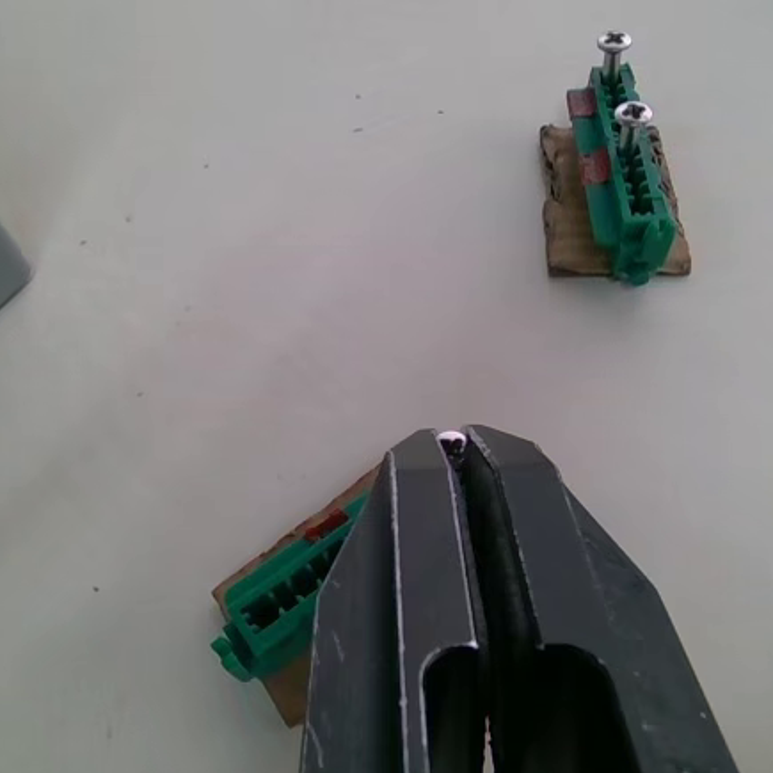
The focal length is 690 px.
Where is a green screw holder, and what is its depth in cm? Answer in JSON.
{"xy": [629, 208], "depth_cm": 13.0}
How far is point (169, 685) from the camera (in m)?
0.111
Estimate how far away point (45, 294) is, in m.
0.149
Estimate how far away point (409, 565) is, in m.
0.067
